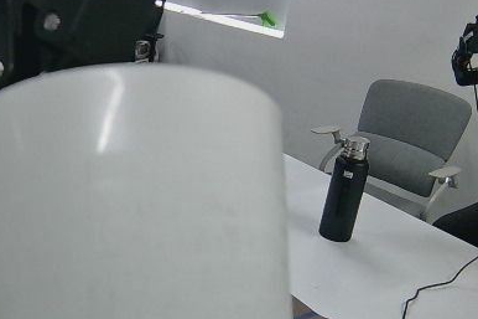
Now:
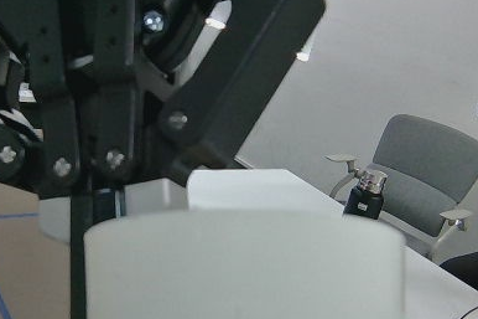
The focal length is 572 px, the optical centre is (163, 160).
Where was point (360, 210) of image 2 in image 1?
[346, 178]
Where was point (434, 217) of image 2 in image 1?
[423, 178]
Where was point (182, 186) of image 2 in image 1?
moved
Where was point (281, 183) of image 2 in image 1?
hidden
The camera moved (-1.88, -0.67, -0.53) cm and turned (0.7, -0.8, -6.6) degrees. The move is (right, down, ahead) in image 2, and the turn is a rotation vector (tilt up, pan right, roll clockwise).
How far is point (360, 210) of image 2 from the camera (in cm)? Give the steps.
In image 1: (346, 178)
Lens distortion: small
Without the rotation = (346, 178) rotated by (-0.7, 0.8, 6.6) degrees = (351, 207)
Parallax in x = 351 - 360 = -9 px, too small to triangulate
Estimated depth ≈ 120.2 cm
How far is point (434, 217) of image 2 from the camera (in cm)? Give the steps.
In image 1: (423, 178)
Lens distortion: small
Without the rotation = (423, 178) rotated by (-0.7, 0.8, 6.6) degrees = (429, 216)
Parallax in x = 429 - 434 = -5 px, too small to triangulate
Estimated depth ≈ 233.2 cm
